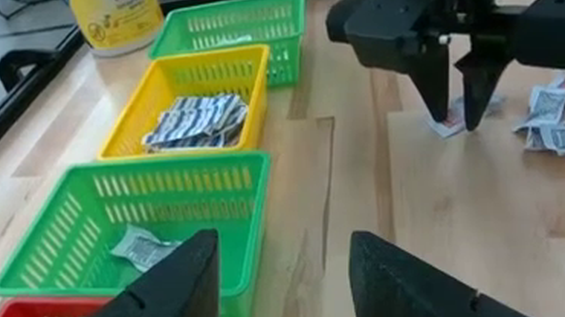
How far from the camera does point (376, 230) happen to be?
335 millimetres

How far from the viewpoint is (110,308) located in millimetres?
67

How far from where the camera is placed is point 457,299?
0.075 m

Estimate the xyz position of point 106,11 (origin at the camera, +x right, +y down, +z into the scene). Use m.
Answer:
(-0.221, -0.184, 0.604)

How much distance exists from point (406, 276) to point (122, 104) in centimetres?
49.9

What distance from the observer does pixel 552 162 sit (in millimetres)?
357

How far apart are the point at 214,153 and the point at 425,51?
0.147 meters

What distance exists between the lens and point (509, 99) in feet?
1.387

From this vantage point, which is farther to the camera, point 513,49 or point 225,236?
point 225,236

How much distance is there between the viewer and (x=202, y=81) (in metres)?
0.471

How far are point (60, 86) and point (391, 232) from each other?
462mm

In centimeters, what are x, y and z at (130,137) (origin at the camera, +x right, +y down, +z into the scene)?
(-12.6, -1.7, 39.9)

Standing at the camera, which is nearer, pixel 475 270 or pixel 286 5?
pixel 475 270

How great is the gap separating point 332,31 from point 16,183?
1.056ft

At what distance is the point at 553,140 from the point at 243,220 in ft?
0.733

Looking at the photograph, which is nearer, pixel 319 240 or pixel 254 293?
pixel 254 293

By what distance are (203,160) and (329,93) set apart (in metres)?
0.184

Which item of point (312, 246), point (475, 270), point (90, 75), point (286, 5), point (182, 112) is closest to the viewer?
point (475, 270)

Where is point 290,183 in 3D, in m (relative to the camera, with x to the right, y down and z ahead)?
(0.006, 0.020, 0.385)

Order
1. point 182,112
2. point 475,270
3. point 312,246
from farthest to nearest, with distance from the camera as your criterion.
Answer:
point 182,112
point 312,246
point 475,270

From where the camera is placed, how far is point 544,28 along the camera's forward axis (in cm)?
29.4

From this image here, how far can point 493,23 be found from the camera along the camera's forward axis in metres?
0.324

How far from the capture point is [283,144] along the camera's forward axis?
0.425 meters
